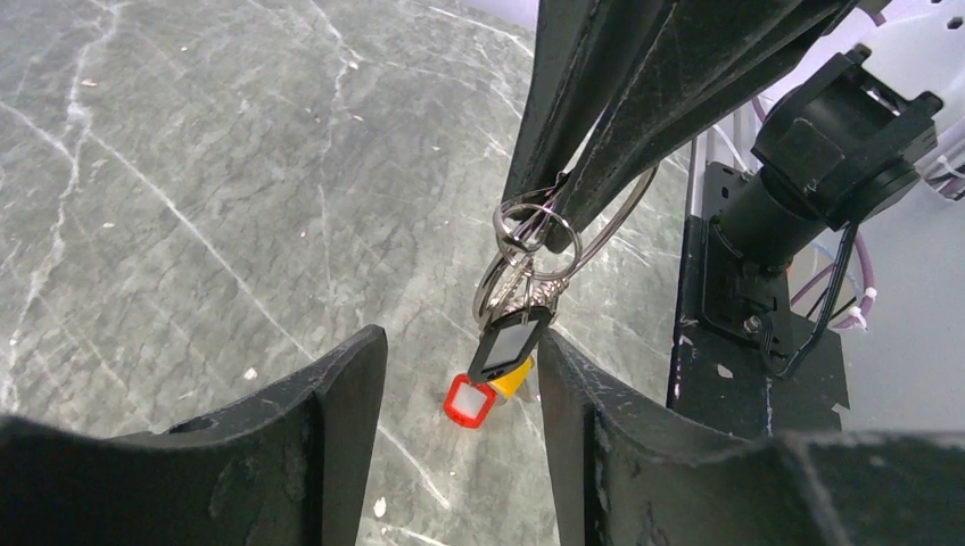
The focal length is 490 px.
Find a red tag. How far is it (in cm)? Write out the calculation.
Position in the image: (470, 398)
Opposite edges: (449, 393), (488, 411)
Size in pixels = sqrt((488 - 449)^2 + (411 - 393)^2) = 43 px
True size: about 2.2 cm
Depth = focal length * true size / size in pixels = 490 * 2.2 / 43 = 25.1 cm
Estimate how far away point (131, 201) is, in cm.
29.6
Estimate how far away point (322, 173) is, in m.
0.35
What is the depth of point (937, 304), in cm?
41.9
